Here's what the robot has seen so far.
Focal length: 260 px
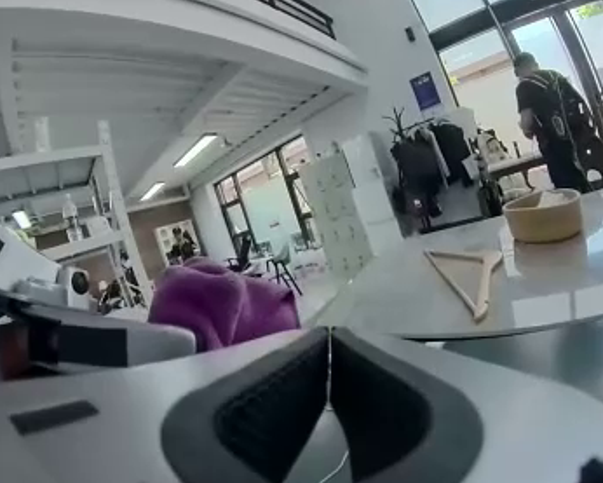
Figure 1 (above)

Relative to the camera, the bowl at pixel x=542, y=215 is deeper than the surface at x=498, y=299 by 0.06 metres.
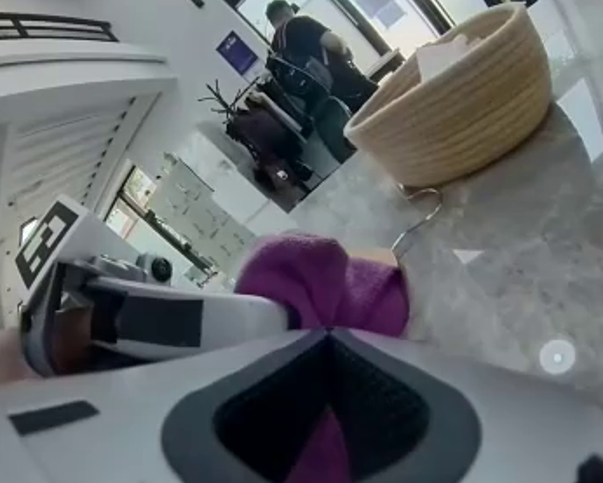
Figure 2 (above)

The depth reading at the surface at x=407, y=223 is 0.23 metres.
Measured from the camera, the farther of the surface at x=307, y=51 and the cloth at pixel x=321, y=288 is the surface at x=307, y=51.
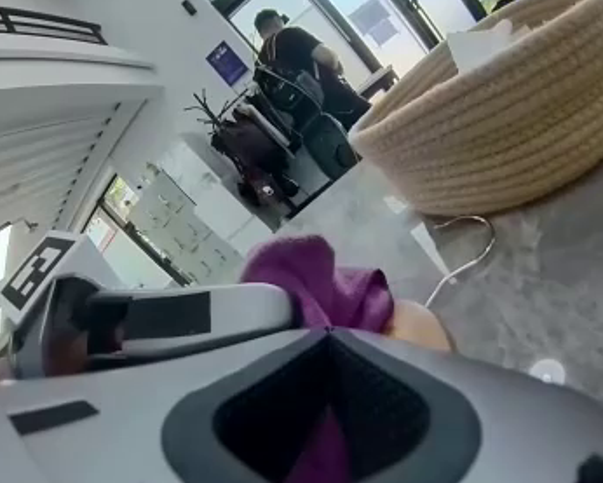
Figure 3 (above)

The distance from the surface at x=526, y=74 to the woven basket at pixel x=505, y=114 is 0.02 metres.
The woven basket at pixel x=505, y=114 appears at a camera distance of 0.10 metres.
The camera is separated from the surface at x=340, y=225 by 0.33 metres.
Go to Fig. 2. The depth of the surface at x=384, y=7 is 2.26 metres.
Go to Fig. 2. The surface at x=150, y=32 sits 2.44 metres from the camera.
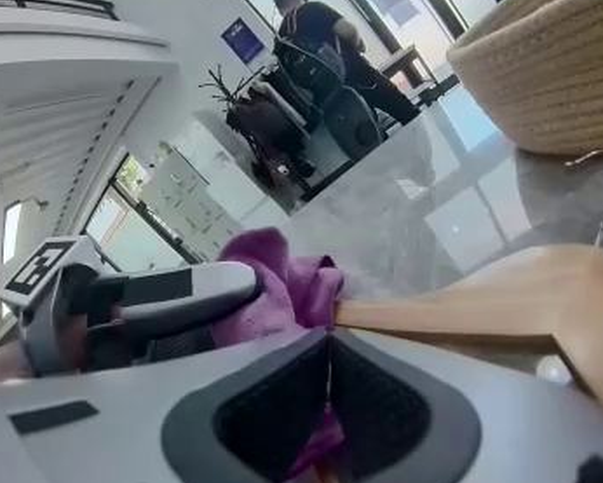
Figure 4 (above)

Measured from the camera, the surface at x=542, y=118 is 0.10 metres away.
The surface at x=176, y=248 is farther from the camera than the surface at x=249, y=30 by 1.88 metres.
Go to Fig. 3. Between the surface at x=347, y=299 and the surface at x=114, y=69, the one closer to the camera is the surface at x=347, y=299.
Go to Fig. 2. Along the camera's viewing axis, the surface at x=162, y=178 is 3.04 metres out.
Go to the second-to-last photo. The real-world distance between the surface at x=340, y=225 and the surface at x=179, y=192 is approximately 2.96 metres.
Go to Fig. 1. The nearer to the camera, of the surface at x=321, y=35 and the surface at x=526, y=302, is the surface at x=526, y=302.
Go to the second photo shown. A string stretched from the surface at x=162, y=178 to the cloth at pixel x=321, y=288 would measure 3.47 metres.
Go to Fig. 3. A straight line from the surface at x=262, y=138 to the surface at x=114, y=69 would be 1.75 metres long.
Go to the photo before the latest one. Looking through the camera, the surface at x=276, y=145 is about 2.41 metres away.
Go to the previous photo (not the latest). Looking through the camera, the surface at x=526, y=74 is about 0.08 metres away.
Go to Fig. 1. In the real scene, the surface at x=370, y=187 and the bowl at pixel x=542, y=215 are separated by 2.92 metres, point to point.
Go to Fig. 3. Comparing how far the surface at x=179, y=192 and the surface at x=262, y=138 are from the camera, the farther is the surface at x=179, y=192.
